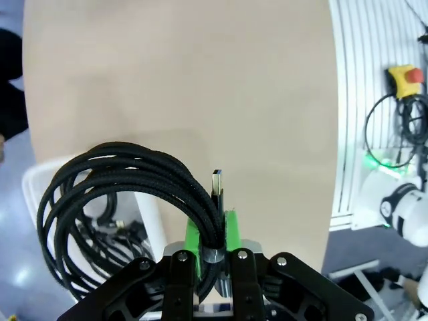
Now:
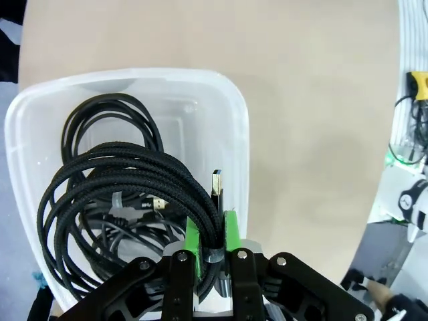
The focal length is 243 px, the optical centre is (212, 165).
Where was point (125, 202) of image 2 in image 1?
[99, 223]
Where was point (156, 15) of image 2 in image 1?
[103, 95]
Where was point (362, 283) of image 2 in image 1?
[397, 282]
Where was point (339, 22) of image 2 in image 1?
[253, 56]
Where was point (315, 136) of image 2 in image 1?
[244, 164]
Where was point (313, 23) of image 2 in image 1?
[224, 67]
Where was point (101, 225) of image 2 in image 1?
[92, 237]
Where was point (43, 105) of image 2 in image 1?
[42, 172]
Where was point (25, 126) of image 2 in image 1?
[34, 185]
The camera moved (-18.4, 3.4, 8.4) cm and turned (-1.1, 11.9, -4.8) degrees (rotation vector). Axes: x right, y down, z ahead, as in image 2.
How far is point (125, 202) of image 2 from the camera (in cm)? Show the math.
Same point in image 1: (99, 223)
Lens distortion: too large to triangulate
Depth ≈ 25.6 cm
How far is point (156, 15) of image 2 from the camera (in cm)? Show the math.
Same point in image 1: (103, 95)
Lens distortion: too large to triangulate
Depth ≈ 24.6 cm
